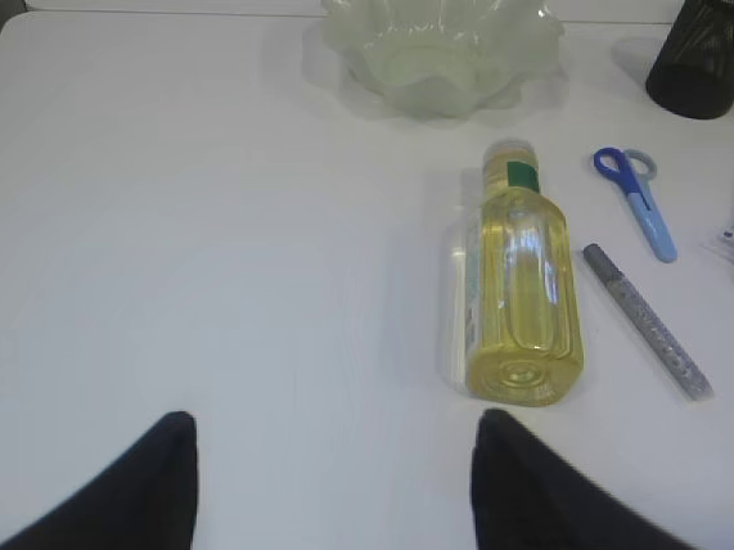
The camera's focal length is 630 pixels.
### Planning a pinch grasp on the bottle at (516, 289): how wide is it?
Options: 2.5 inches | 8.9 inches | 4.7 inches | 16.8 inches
2.5 inches

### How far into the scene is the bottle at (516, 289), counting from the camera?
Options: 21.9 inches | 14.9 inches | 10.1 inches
14.9 inches

